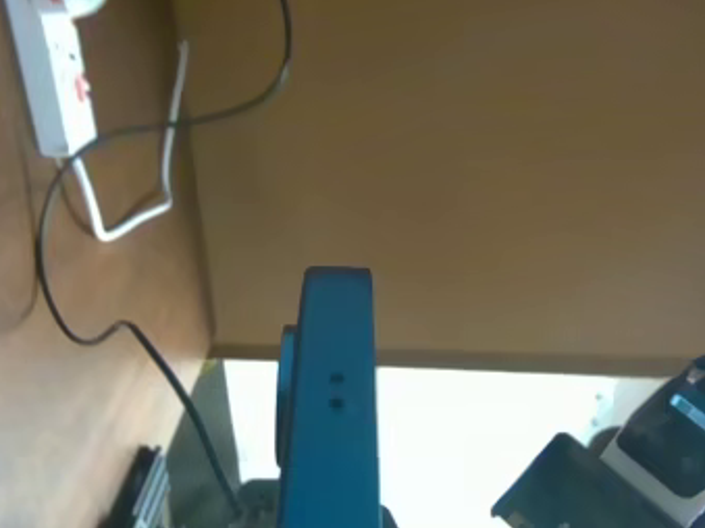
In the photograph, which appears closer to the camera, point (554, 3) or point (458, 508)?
point (554, 3)

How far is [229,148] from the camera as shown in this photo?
35.85 inches

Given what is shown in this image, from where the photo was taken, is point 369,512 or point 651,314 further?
point 651,314

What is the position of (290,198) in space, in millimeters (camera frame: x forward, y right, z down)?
(929, -86, -88)

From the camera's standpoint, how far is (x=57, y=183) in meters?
0.533

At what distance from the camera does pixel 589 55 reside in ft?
2.696

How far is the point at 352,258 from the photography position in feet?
3.134

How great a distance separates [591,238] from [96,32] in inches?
25.61

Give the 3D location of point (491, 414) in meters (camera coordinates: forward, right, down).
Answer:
(2.545, 0.526, 0.572)

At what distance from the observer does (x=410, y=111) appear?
866 mm

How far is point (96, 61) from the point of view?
0.623 m

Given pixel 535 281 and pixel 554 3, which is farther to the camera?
pixel 535 281

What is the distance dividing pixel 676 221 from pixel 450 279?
0.303 m

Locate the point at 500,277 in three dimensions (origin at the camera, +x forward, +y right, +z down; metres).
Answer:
(0.949, 0.205, 0.020)

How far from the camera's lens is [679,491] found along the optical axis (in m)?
0.324

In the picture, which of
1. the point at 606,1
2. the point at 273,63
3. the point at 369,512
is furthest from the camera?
the point at 273,63

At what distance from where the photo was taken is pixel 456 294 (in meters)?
0.965

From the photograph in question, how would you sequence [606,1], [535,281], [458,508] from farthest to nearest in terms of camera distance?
[458,508]
[535,281]
[606,1]

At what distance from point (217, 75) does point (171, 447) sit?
482 mm

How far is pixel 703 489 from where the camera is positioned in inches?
12.37

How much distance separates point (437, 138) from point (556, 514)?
1.988ft

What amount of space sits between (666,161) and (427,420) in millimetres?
1870

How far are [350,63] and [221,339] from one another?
1.492 ft
